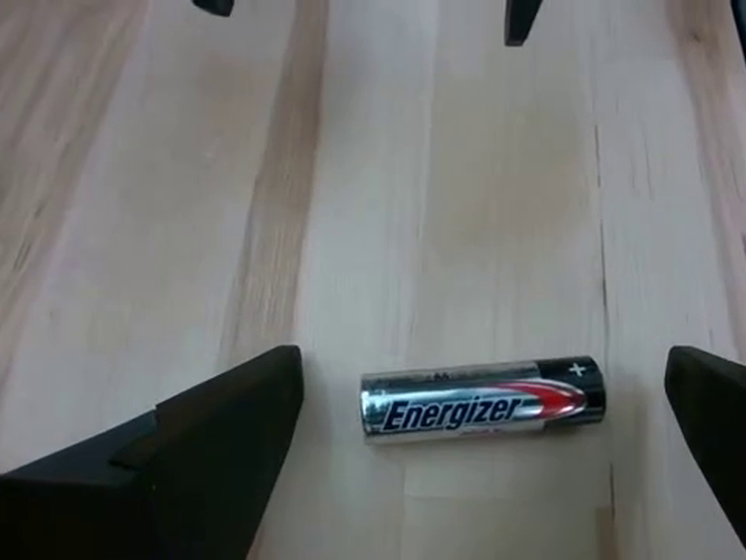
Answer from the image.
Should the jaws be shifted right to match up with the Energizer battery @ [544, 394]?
yes
